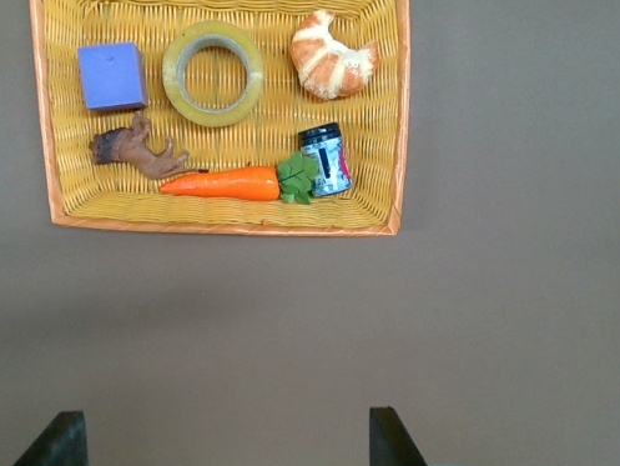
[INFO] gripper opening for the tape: 112mm
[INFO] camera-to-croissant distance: 528mm
